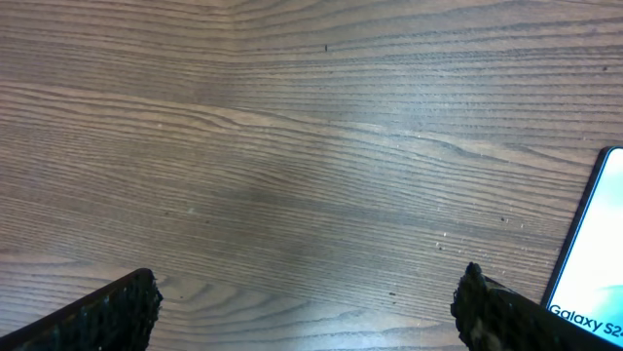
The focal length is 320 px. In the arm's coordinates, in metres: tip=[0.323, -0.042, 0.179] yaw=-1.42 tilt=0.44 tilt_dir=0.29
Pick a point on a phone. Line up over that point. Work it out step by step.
Phone: pixel (582, 296)
Going straight down, the gripper lands at: (324, 209)
Error right in the image: about 0.216 m
Error up in the image: about -0.067 m
Image right, in the arm's axes = (cos(yaw), sin(yaw)) = (cos(-1.42), sin(-1.42)) = (0.150, -0.989)
Image up, in the arm's axes = (-sin(yaw), cos(yaw)) = (0.989, 0.150)
Move = error right * image right + error up * image up = 0.216 * (0.150, -0.989) + (-0.067) * (0.989, 0.150) = (-0.034, -0.224) m
Target = tip + move = (0.323, -0.042) + (-0.034, -0.224) = (0.289, -0.266) m
Length of the move = sqrt((-0.034)^2 + (-0.224)^2) = 0.227 m
Lined up before moving (within 0.02 m)? 0.227 >= 0.02, so no
